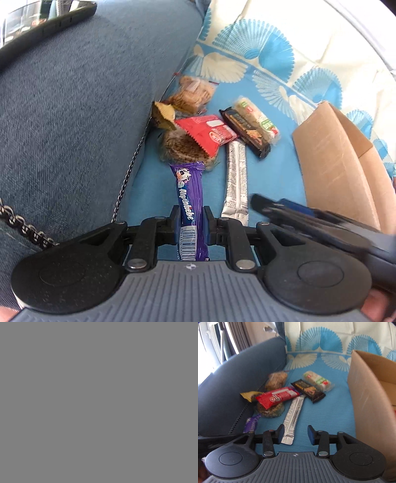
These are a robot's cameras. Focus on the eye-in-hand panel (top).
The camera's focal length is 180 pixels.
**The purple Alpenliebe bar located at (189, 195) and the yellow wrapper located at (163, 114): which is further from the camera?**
The yellow wrapper is further away.

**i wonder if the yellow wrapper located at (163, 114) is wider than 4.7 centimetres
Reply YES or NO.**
NO

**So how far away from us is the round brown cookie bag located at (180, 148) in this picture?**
Roughly 23.3 centimetres.

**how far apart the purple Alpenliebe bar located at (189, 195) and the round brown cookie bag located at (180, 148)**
I get 9.9 centimetres.

